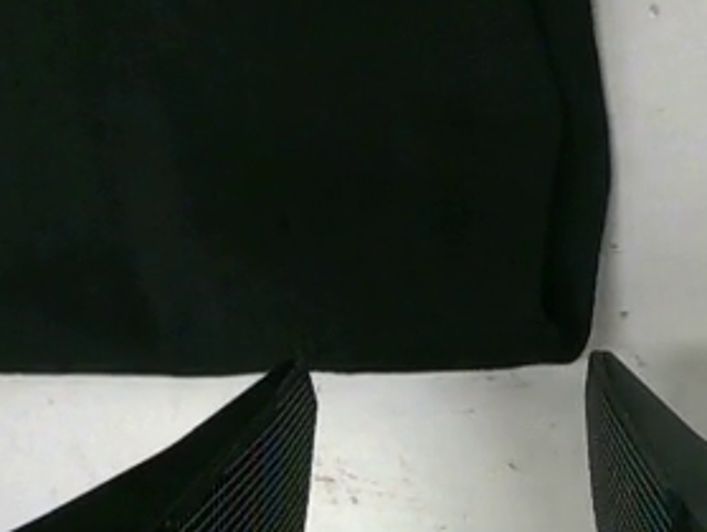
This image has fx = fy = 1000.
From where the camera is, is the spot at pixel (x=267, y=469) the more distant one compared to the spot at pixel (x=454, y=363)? nope
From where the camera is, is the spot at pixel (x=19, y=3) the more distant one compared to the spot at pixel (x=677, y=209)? yep
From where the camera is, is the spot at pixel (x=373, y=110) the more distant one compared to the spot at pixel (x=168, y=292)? nope
